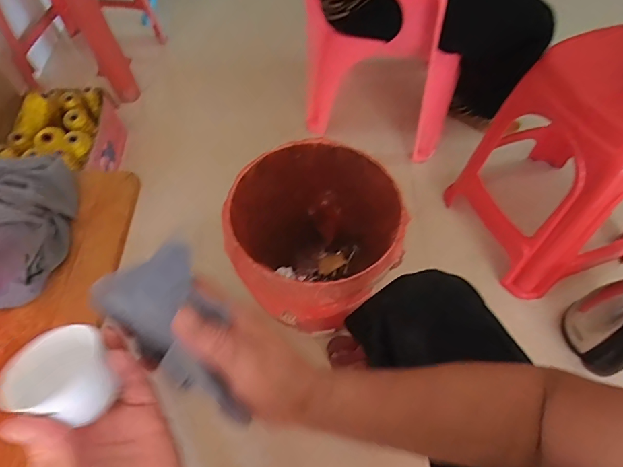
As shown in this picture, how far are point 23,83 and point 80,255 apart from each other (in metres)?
1.110

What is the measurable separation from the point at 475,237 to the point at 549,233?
0.254 meters

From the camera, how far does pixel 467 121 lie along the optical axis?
50.24 inches

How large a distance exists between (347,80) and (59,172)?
2.715 feet

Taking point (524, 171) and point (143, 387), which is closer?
point (143, 387)

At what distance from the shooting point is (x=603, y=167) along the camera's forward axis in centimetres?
70.0

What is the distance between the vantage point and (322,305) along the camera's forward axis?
686mm

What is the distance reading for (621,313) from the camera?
0.778 meters

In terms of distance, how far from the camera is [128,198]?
48.1cm

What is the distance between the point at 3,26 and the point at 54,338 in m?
1.317

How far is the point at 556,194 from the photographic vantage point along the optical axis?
119.9cm

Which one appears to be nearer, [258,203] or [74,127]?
[258,203]

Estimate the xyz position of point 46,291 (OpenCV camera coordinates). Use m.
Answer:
(-0.256, 0.056, 0.418)

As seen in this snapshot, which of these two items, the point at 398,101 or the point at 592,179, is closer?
the point at 592,179

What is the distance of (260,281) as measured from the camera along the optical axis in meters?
0.699

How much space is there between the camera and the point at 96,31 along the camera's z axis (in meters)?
1.200

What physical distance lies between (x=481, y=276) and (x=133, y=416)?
0.896 metres

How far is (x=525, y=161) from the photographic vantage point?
116.8 cm

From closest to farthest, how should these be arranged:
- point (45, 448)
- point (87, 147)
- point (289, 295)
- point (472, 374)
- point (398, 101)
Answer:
point (45, 448) < point (472, 374) < point (289, 295) < point (87, 147) < point (398, 101)

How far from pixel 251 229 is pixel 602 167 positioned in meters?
0.665

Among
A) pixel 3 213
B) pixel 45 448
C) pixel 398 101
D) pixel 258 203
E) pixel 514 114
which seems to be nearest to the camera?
pixel 45 448

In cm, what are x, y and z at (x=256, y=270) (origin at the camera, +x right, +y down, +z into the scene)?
(-8.8, 6.0, 69.5)

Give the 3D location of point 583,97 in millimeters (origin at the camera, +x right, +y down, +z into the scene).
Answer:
(449, -225, 697)
